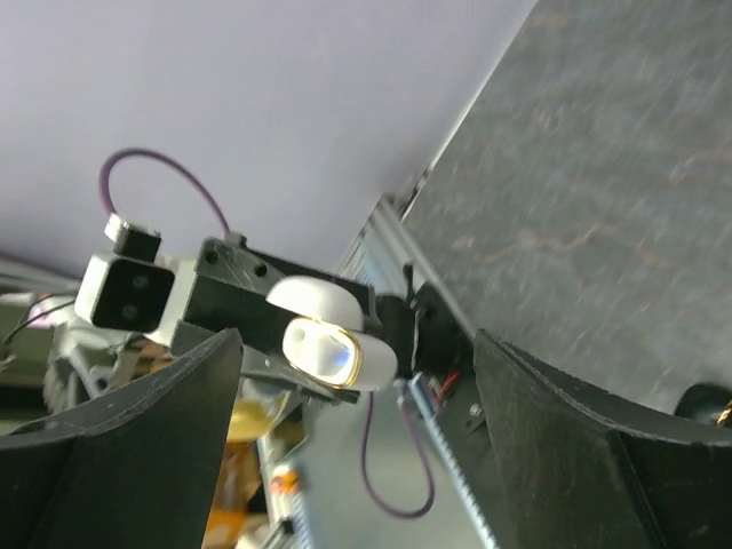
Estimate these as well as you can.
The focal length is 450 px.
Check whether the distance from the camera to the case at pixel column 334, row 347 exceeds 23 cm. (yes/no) no
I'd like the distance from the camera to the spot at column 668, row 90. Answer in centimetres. about 39.7 cm
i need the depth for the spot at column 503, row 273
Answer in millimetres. about 511 mm
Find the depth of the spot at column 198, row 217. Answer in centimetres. about 68.3 cm
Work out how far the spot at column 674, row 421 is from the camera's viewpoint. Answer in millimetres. about 74 mm
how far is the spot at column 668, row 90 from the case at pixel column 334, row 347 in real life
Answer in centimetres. about 40.9 cm
